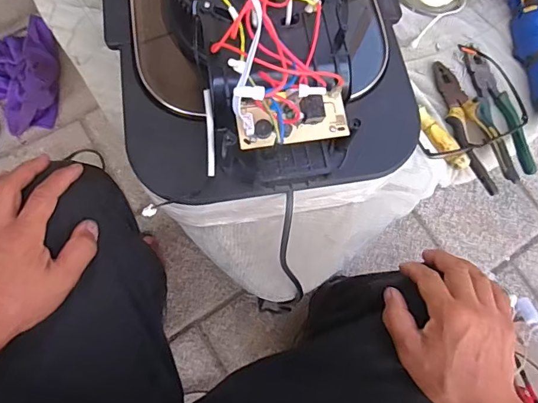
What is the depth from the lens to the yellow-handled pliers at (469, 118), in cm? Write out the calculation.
Edges: (441, 63), (505, 177)
True size parallel to the image plane: about 18.0 cm
Size in the image = sqrt((505 - 441)^2 + (177 - 63)^2) = 131 px
Focal length: about 450 px
Depth = focal length * true size / size in the image = 450 * 18.0 / 131 = 61.8 cm
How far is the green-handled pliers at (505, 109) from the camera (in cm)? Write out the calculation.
Edges: (461, 45), (537, 171)
True size parallel to the image plane: about 20.4 cm
Size in the image = sqrt((537 - 461)^2 + (171 - 45)^2) = 147 px
Depth = focal length * true size / size in the image = 450 * 20.4 / 147 = 62.4 cm
